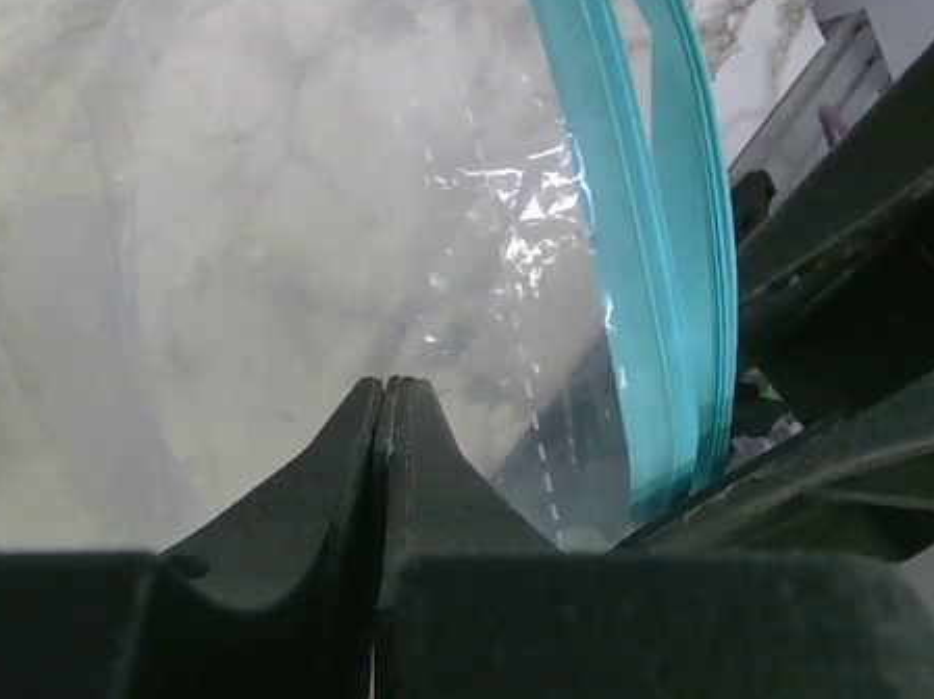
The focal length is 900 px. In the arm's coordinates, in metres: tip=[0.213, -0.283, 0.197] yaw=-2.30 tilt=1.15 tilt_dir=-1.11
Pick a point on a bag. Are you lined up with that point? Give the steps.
Bag: at (75, 163)
Where the gripper would land if it went straight down: (34, 404)
Error right in the picture: about 0.009 m
Error up in the picture: about 0.080 m
Picture right, in the arm's axes = (cos(yaw), sin(yaw)) = (cos(-2.30), sin(-2.30)) = (-0.666, -0.746)
Picture up, in the arm's axes = (-sin(yaw), cos(yaw)) = (0.746, -0.666)
Move = error right * picture right + error up * picture up = 0.009 * (-0.666, -0.746) + 0.080 * (0.746, -0.666) = (0.054, -0.060) m
Target = tip + move = (0.213, -0.283) + (0.054, -0.060) = (0.267, -0.343) m
Length of the move = sqrt(0.054^2 + (-0.060)^2) = 0.081 m
Lined up (within 0.02 m)? 0.081 >= 0.02, so no
